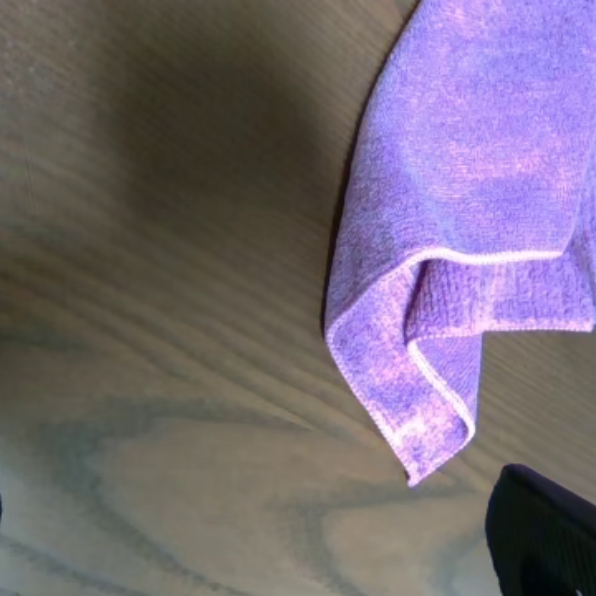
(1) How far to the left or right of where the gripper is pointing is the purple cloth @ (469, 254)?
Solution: Right by 0.096 m
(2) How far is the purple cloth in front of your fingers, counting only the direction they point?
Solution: 0.138 m
